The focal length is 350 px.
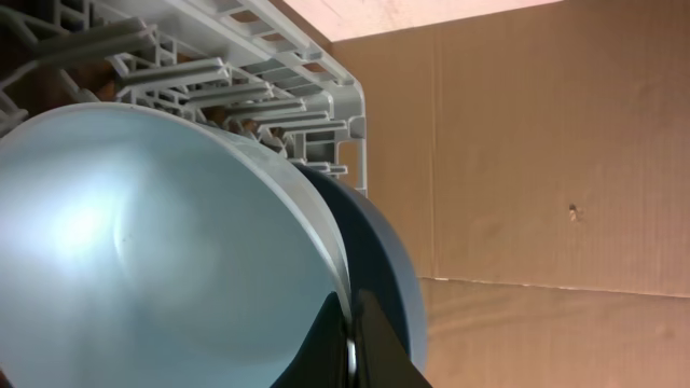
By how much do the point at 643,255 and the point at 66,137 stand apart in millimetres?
613

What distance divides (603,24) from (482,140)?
211mm

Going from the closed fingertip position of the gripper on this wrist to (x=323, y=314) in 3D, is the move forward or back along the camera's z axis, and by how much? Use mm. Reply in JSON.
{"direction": "back", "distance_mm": 17}

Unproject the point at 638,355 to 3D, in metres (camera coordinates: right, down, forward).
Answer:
(0.408, 0.224, 0.476)

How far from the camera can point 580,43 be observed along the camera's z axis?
47.3 centimetres

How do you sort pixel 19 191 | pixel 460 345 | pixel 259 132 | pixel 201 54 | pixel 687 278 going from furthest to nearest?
pixel 460 345, pixel 687 278, pixel 259 132, pixel 201 54, pixel 19 191

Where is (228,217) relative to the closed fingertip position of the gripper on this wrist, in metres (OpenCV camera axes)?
(-0.042, -0.026, 0.035)

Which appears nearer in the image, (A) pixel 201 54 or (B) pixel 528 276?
(A) pixel 201 54

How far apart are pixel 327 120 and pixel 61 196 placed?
0.35 meters

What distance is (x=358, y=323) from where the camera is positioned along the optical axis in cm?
7.3

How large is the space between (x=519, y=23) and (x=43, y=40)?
546 millimetres

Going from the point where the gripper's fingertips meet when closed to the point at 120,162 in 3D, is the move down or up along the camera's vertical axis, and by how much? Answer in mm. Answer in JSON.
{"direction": "up", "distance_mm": 45}

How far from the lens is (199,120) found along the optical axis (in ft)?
0.99

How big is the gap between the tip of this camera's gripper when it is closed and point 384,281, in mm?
90

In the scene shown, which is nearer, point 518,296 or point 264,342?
point 264,342

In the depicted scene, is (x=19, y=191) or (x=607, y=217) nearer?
(x=19, y=191)

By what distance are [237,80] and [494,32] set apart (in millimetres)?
389

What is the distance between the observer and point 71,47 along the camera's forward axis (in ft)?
0.60

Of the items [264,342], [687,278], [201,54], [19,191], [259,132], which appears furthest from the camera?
[687,278]

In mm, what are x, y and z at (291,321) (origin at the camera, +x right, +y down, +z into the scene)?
(-19, 50, 135)

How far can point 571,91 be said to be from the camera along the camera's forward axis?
48.0 centimetres

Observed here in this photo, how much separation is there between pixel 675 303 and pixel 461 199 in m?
0.30

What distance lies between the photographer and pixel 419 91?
56.1 centimetres

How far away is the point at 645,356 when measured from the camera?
1.554 feet

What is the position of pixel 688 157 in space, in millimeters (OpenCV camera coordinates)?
(438, -43, 439)

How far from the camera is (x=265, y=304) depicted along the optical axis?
0.14 meters

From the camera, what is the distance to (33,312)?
0.12 m
